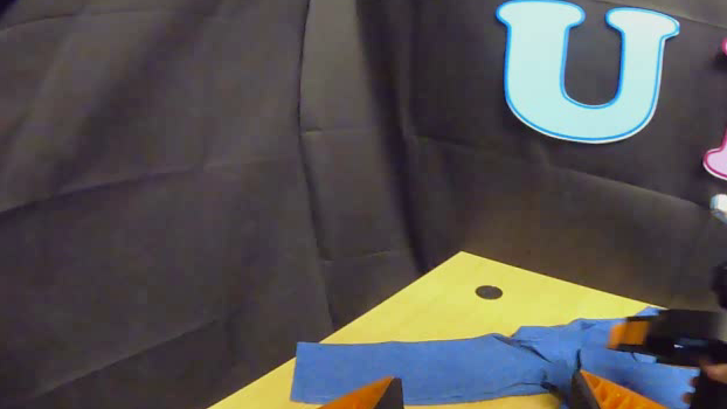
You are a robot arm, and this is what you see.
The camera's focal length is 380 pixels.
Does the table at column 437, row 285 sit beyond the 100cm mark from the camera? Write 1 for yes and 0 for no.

0

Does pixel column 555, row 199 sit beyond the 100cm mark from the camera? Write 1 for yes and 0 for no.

0

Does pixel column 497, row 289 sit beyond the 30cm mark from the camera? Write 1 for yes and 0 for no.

1

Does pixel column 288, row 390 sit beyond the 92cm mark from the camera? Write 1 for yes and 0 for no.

0

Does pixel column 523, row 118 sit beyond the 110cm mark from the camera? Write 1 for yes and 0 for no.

0

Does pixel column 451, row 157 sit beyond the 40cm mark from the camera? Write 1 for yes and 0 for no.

1

